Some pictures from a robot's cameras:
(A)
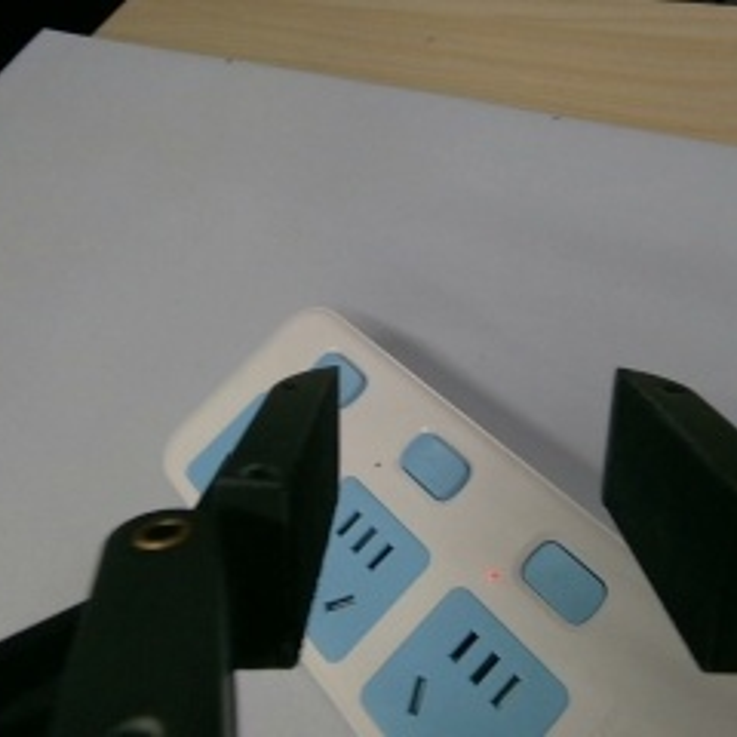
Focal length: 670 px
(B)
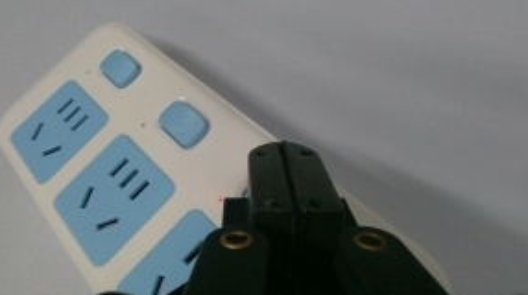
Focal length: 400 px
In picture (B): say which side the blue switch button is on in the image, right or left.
left
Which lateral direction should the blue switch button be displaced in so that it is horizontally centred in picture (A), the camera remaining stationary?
left
